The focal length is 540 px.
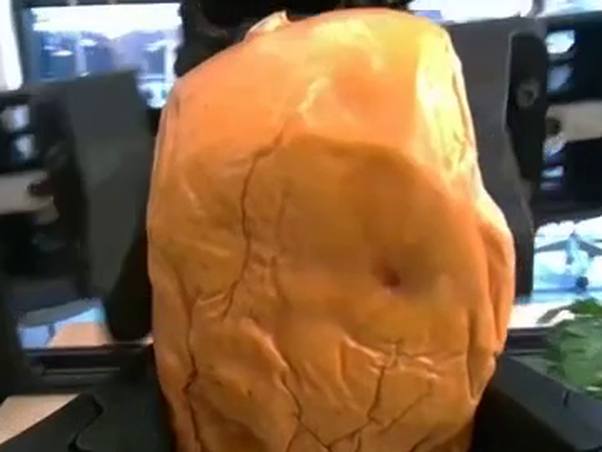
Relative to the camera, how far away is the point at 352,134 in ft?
0.219

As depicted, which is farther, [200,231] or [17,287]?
[17,287]

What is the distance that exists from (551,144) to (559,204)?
20 mm

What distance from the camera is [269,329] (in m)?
0.071

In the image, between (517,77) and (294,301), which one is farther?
(517,77)

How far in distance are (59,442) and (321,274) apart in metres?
0.037

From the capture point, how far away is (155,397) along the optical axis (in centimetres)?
7.3

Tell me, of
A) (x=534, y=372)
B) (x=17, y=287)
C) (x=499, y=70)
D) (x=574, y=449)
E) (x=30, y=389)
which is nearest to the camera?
(x=574, y=449)

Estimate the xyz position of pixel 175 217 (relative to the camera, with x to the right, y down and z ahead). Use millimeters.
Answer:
(-17, -1, 70)

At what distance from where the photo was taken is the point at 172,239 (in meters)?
0.071

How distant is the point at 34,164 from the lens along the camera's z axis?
5.77 inches

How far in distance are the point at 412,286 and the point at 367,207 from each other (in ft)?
0.039

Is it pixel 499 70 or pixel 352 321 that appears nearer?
pixel 352 321

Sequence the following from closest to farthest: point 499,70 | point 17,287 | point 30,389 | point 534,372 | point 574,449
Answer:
point 574,449 < point 534,372 < point 499,70 < point 17,287 < point 30,389

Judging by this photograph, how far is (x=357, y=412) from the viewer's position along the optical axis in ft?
0.237

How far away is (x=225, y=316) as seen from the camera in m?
0.071

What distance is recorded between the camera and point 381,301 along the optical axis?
0.070 m

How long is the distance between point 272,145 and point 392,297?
0.98 inches

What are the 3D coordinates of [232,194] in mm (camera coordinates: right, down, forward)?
(-9, -4, 68)

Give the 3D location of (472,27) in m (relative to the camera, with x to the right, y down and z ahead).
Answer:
(0.040, -0.047, 0.132)

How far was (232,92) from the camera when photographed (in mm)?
71
